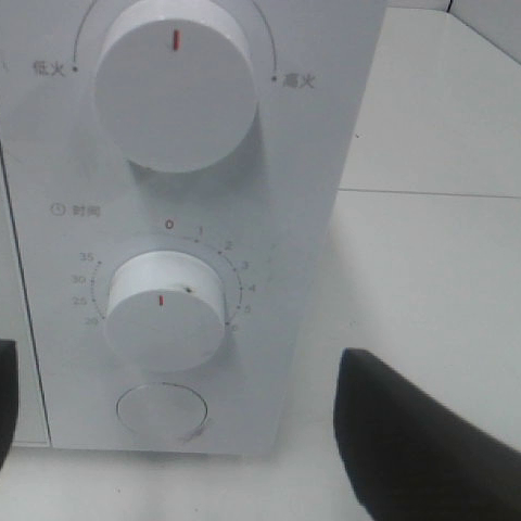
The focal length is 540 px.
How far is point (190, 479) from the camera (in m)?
0.239
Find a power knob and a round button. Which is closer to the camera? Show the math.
Power knob: pixel (175, 81), depth ≈ 11.8 cm
Round button: pixel (160, 411), depth ≈ 21.2 cm
Depths: 11.8 < 21.2
Closer to the camera: power knob
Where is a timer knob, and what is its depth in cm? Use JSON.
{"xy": [164, 308], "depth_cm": 15.8}
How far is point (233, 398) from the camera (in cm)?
20.8
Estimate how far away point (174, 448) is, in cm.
22.7
